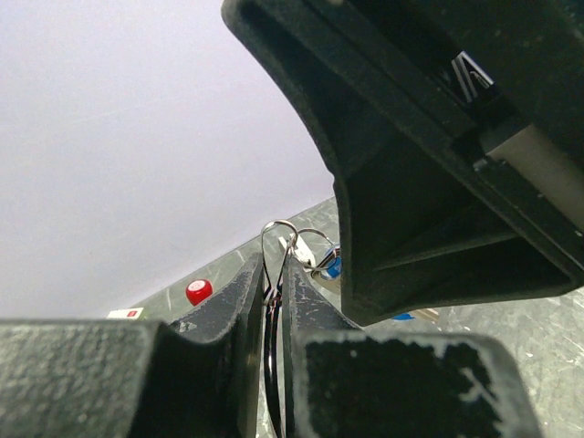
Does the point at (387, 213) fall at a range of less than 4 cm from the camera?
no
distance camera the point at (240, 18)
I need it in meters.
0.062 m
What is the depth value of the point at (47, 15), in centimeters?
45.5 cm
